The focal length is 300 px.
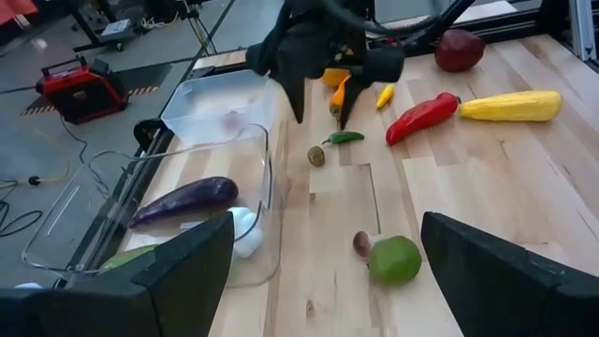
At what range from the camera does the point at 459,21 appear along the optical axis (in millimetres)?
643

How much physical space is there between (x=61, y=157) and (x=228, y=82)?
91.13 inches

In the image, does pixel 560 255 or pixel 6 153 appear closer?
pixel 560 255

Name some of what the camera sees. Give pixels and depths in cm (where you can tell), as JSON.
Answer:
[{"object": "taller clear bin", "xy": [201, 200]}, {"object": "green round fruit", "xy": [393, 259], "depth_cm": 29.1}]

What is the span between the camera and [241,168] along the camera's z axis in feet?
1.583

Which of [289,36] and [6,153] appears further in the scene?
[6,153]

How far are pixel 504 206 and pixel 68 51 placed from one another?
15.114 ft

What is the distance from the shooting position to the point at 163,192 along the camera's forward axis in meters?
0.482

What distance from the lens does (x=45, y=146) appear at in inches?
94.01

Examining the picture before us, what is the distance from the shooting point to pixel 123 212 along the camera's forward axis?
445 millimetres

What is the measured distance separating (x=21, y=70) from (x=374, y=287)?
15.375ft

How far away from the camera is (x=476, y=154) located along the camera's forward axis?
0.403 m

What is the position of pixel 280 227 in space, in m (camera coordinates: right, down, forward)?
(-0.028, 0.073, 0.389)

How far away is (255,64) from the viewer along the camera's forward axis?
36.8 centimetres

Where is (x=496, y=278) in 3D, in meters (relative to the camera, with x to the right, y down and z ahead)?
(0.046, 0.025, 0.071)

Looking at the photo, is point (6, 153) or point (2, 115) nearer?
point (6, 153)

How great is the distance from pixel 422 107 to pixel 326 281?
0.287 m

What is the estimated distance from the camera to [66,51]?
3.543m
